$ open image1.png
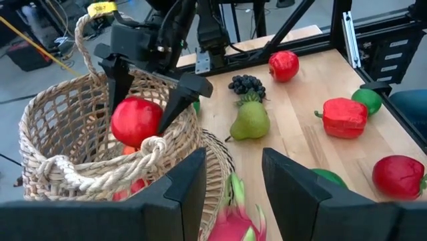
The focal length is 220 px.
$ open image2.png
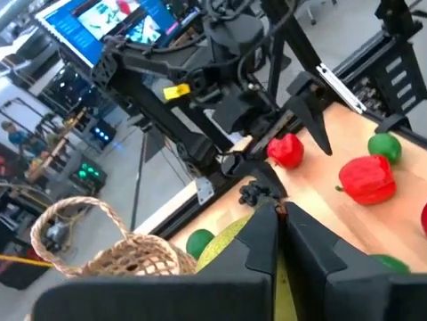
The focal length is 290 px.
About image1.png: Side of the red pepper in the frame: right.
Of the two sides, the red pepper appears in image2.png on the right.
